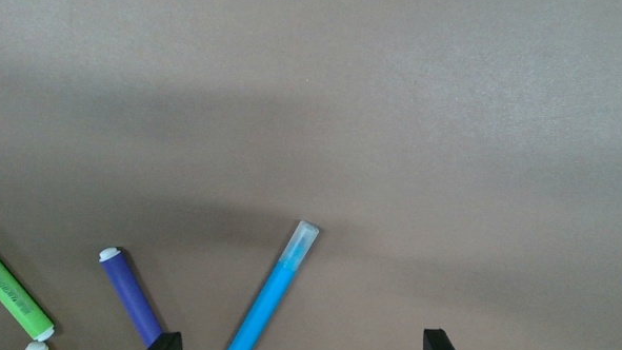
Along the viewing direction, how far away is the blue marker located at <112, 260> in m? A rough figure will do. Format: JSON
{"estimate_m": 0.30}
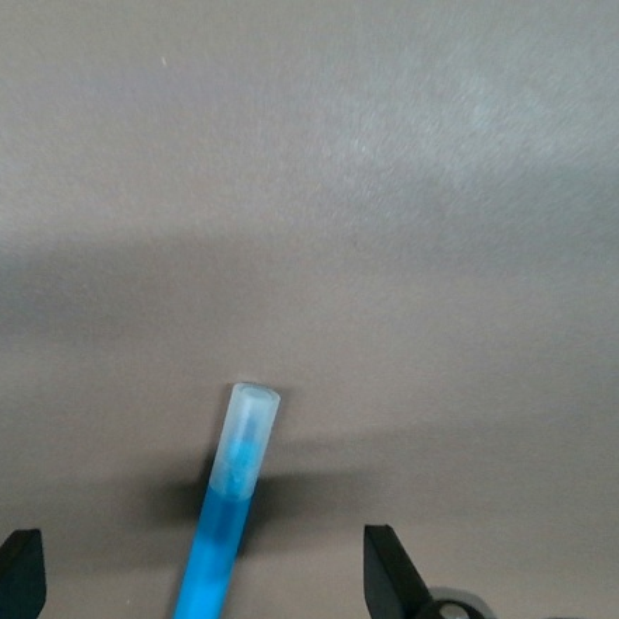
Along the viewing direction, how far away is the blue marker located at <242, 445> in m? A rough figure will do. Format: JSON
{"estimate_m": 0.18}
